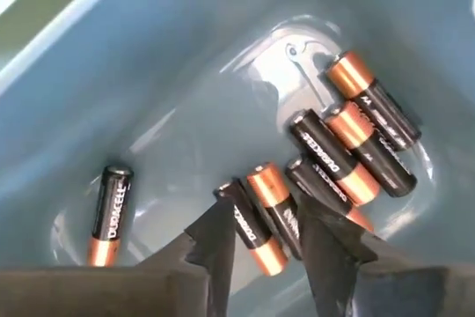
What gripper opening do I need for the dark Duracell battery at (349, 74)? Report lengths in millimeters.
~12 mm
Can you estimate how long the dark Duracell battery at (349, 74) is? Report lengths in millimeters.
~48 mm
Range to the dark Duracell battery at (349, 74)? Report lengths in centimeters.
~11.4 cm
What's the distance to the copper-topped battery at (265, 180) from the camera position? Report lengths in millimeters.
~122 mm
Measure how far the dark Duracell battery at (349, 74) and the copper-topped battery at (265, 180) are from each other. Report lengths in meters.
~0.055 m
